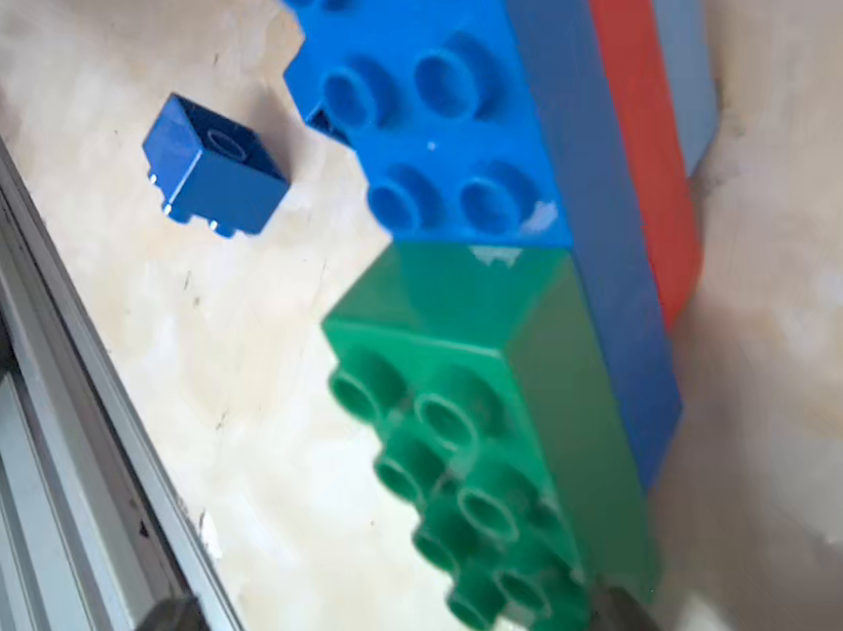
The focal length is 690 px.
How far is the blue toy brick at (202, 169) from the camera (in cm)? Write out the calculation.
Physical size ≈ 4.3 cm
Endpoints: (144, 143), (277, 203)
Size in pixels = sqrt((277 - 144)^2 + (203 - 143)^2) = 146 px
Depth = focal length * physical size / size in pixels = 690 * 4.3 / 146 = 20.3 cm
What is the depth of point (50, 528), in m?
0.258
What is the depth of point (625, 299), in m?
0.099
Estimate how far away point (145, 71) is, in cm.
29.6
